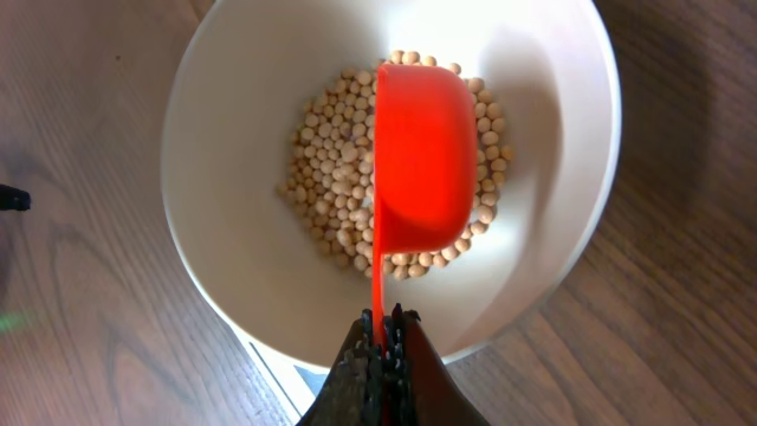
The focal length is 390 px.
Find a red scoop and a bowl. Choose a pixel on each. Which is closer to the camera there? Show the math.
Red scoop: at (424, 137), depth ≈ 10.2 cm
Bowl: at (272, 47), depth ≈ 17.6 cm
Compare the depths: 10.2 < 17.6
Answer: red scoop
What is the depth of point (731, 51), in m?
0.18
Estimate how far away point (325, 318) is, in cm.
15.7
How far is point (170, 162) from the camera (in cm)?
15.9
